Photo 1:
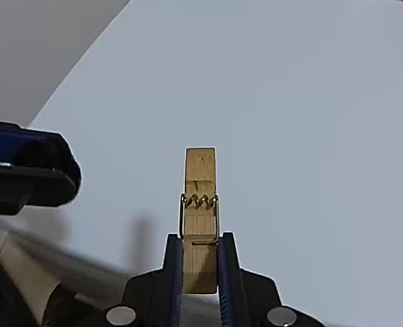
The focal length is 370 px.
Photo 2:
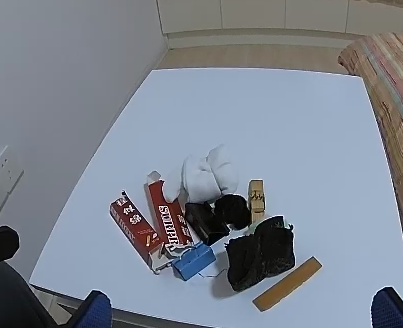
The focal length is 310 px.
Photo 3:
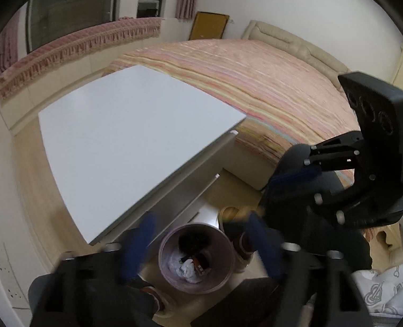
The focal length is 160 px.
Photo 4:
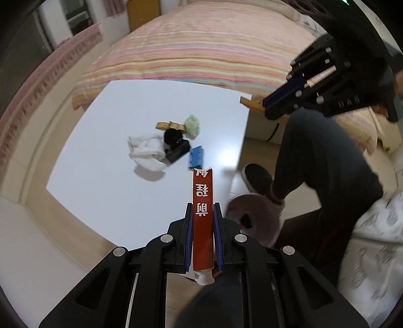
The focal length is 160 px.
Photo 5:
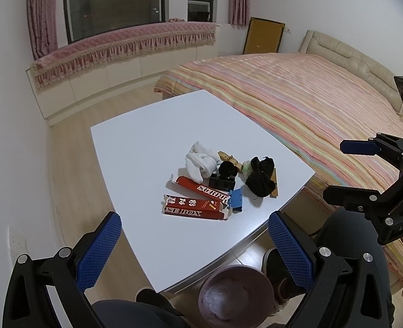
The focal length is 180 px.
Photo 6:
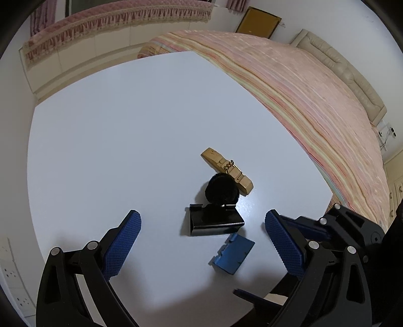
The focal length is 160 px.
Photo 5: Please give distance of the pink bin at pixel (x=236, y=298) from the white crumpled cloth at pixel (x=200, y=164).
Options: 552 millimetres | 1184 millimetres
552 millimetres
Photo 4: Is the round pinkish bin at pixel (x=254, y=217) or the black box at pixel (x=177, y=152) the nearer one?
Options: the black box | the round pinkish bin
the black box
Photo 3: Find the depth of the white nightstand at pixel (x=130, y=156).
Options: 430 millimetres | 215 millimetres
215 millimetres
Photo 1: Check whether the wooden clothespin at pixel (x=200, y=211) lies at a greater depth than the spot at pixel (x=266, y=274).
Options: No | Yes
No
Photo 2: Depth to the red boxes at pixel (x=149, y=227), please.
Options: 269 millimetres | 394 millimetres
269 millimetres
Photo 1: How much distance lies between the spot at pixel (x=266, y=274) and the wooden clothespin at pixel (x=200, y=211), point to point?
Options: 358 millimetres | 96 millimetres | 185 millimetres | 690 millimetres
96 millimetres
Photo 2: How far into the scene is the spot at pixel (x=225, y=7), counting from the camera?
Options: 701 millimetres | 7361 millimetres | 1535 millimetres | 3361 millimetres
1535 millimetres
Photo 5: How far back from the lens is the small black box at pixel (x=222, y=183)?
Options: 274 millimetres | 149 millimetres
274 millimetres
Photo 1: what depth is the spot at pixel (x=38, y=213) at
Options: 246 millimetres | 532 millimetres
246 millimetres
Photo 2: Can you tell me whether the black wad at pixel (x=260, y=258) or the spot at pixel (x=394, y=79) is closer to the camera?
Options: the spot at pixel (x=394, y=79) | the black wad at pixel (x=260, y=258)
the black wad at pixel (x=260, y=258)
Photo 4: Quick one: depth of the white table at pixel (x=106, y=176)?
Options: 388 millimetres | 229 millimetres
229 millimetres
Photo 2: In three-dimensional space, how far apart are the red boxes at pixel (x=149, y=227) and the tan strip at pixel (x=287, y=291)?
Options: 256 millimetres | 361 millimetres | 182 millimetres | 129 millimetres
129 millimetres
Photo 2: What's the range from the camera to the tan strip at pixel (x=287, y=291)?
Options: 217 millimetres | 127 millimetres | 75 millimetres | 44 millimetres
217 millimetres
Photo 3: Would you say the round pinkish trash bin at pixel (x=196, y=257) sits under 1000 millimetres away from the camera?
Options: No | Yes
Yes
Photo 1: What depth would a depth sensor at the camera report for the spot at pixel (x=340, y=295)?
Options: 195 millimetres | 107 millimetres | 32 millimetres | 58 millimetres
195 millimetres
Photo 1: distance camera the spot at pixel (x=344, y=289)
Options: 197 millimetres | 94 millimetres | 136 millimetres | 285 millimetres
197 millimetres
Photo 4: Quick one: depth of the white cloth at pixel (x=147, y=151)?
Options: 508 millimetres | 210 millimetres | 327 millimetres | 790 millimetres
210 millimetres
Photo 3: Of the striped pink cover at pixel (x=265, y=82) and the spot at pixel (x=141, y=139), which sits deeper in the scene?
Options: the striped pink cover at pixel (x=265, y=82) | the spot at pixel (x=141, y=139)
the striped pink cover at pixel (x=265, y=82)
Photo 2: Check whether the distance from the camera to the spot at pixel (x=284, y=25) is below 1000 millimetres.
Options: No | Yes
No
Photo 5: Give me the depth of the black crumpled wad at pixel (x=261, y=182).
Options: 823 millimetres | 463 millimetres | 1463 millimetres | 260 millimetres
260 millimetres
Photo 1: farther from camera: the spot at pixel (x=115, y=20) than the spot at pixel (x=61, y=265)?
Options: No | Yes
Yes
